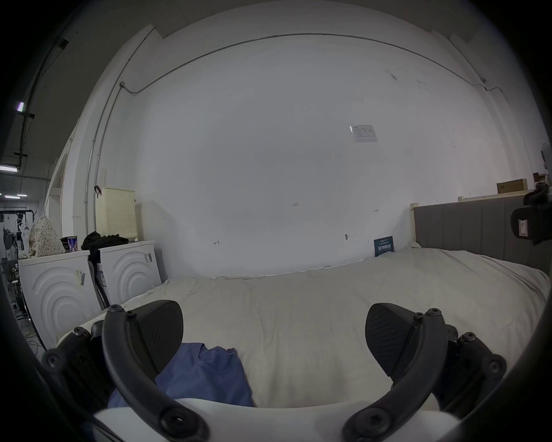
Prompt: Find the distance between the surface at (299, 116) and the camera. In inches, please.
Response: 45.0

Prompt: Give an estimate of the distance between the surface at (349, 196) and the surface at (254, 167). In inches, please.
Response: 29.2

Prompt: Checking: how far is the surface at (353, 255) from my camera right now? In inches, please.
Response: 43.9

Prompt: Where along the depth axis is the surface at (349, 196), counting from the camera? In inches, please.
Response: 44.1

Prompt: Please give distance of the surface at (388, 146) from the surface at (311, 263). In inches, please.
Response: 46.0

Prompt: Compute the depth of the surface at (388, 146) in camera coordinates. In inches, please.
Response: 42.3

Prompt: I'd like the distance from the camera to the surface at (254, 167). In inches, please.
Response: 46.7

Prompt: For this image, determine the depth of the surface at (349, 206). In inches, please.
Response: 44.1

